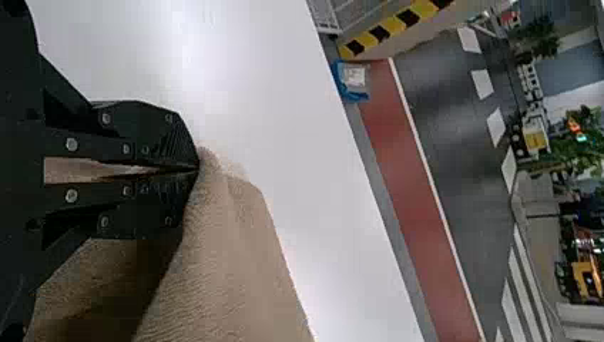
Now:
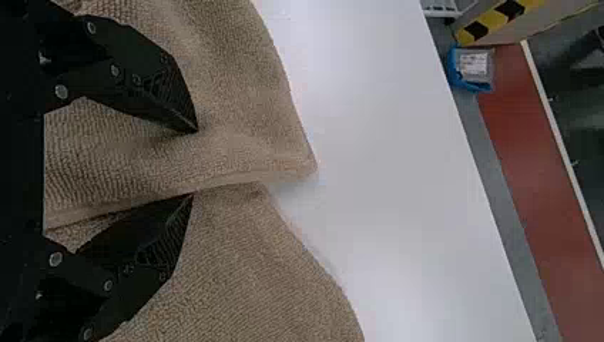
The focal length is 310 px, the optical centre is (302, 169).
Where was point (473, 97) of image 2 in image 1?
[355, 105]
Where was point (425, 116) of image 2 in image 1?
[333, 148]
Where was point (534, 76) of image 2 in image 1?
[399, 88]
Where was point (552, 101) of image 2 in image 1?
[411, 109]
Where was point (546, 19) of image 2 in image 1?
[405, 43]
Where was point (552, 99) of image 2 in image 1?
[411, 107]
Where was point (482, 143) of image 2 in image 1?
[363, 145]
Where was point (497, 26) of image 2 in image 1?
[371, 46]
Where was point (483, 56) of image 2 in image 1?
[361, 70]
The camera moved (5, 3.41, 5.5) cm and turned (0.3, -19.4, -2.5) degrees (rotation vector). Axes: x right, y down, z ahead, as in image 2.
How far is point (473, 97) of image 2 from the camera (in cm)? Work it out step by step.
Same point in image 1: (355, 105)
Lens distortion: small
Without the rotation = (355, 105) rotated by (-0.3, 19.4, 2.5) degrees = (478, 104)
Disparity in y = 104 - 97 = 7 px, too small to triangulate
Depth ≈ 185.6 cm
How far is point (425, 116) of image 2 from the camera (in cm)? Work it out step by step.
Same point in image 1: (333, 148)
Lens distortion: small
Without the rotation = (333, 148) rotated by (-0.3, 19.4, 2.5) degrees = (448, 152)
Disparity in y = 152 - 116 = 36 px
Pixels from centre = 152 - 169 = -17 px
Depth = (focal length * move down - pixels from centre * move ahead) / disparity = (310 * 3.41 - (-17) * 5.5) / 36 = (1057.1 - (-93.5)) / 36 = 1150.6 / 36 = 32.0 cm
